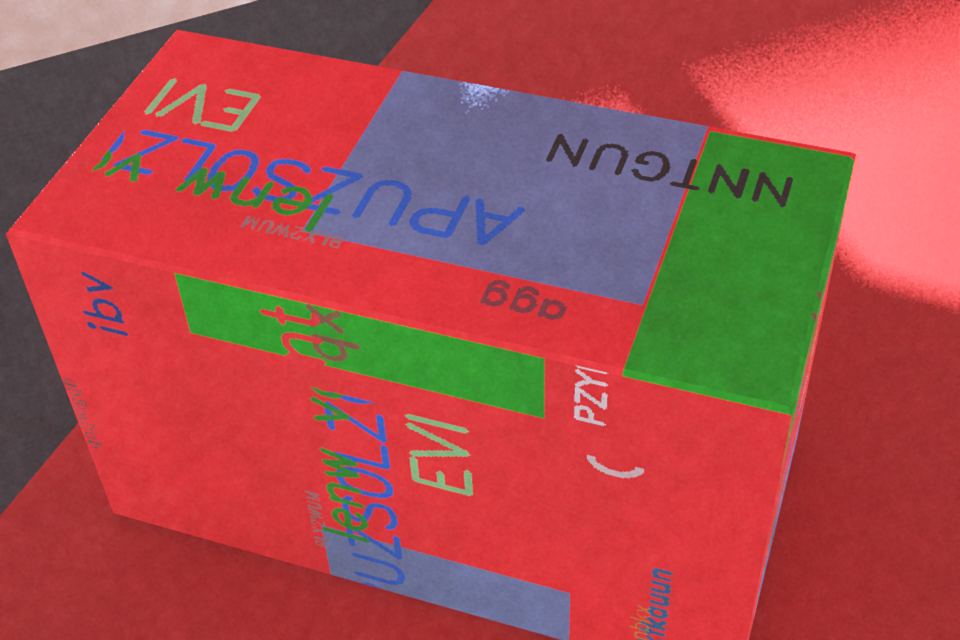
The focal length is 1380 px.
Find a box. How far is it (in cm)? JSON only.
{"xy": [441, 333], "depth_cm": 20.6}
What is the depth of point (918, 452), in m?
0.285
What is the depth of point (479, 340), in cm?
20.4
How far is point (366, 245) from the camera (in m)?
0.218
